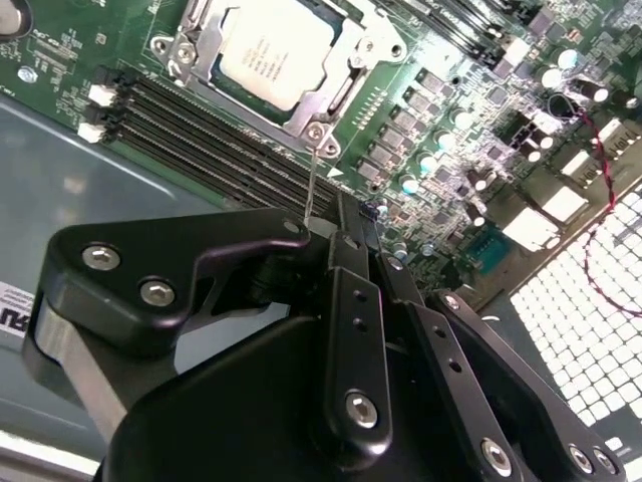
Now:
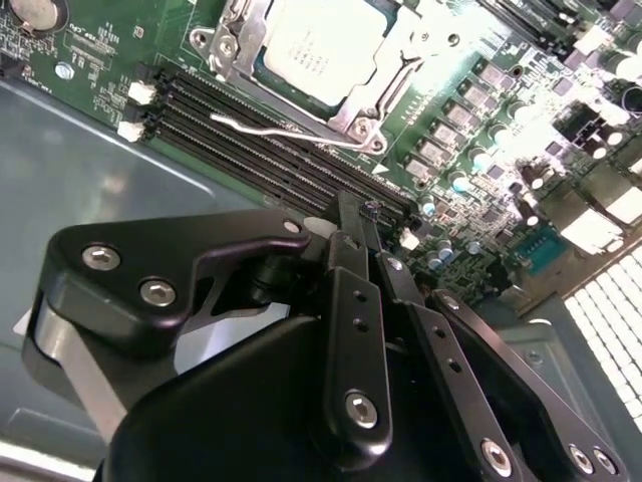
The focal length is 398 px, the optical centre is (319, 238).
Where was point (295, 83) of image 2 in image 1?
[251, 89]
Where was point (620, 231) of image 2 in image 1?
[556, 229]
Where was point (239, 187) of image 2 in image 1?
[199, 190]
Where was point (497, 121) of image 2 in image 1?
[441, 126]
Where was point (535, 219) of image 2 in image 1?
[481, 220]
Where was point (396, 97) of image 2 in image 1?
[346, 103]
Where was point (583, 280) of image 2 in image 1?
[526, 277]
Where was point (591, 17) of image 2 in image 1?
[517, 32]
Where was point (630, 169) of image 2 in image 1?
[562, 171]
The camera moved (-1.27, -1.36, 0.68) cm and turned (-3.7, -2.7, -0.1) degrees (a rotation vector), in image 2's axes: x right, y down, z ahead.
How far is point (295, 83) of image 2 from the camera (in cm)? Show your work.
Same point in image 1: (251, 89)
Lens distortion: small
Corrected for the turn = (251, 89) rotated by (3.7, 2.7, 0.1) degrees = (269, 60)
Disparity in x = 269 - 295 = -26 px
Pixels from centre = 269 - 319 = -50 px
Depth = (focal length * move right - pixels from centre * move ahead) / disparity = (398 * (-1.27) - (-50) * 0.68) / (-26) = (-505.46 - (-34)) / (-26) = -471.46 / (-26) = 18.1 cm
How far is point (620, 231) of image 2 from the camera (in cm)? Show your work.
Same point in image 1: (556, 229)
Lens distortion: small
Corrected for the turn = (556, 229) rotated by (3.7, 2.7, 0.1) degrees = (583, 203)
Disparity in x = 583 - 620 = -37 px
Pixels from centre = 583 - 319 = 264 px
Depth = (focal length * move right - pixels from centre * move ahead) / disparity = (398 * (-1.27) - 264 * 0.68) / (-37) = (-505.46 - 179.52) / (-37) = -684.98 / (-37) = 18.5 cm
